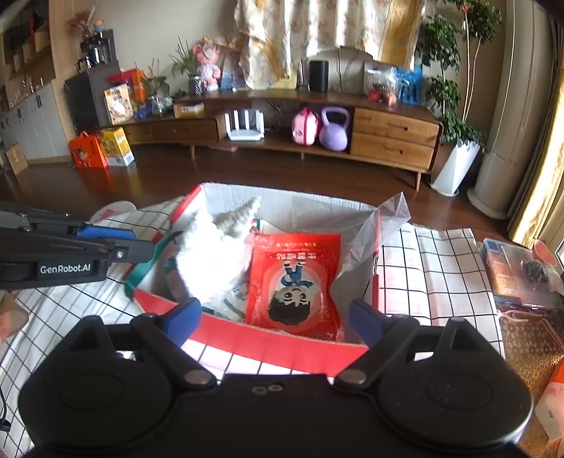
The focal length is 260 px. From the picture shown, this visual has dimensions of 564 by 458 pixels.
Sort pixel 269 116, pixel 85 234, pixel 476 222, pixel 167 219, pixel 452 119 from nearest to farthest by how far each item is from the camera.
1. pixel 85 234
2. pixel 167 219
3. pixel 452 119
4. pixel 476 222
5. pixel 269 116

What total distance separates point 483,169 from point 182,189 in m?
1.971

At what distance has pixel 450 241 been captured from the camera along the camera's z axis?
0.443 metres

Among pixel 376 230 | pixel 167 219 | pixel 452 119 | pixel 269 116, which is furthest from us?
pixel 269 116

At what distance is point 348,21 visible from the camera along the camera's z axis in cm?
109.4

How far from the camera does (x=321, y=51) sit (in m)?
1.369

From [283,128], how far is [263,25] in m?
0.767

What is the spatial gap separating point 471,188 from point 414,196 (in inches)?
20.26

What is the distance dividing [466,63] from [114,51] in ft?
9.043

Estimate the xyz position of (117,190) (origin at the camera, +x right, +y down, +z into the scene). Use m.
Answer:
(-1.152, -0.363, 1.632)

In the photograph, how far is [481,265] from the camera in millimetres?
373

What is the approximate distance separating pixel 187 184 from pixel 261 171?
49.1 centimetres

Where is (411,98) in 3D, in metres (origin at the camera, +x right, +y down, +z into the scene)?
(0.875, -0.919, 1.359)

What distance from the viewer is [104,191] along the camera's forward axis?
5.373 feet

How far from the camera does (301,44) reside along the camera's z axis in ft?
4.126

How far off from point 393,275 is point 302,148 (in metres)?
1.319

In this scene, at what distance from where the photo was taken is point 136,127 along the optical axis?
171.4cm

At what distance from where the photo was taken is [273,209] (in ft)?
1.331

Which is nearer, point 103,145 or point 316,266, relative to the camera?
point 316,266

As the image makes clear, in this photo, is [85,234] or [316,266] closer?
[85,234]

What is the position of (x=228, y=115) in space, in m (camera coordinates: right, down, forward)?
(-0.324, -0.844, 1.623)

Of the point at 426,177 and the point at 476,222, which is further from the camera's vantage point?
the point at 426,177

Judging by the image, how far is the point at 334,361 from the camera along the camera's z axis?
0.244 m
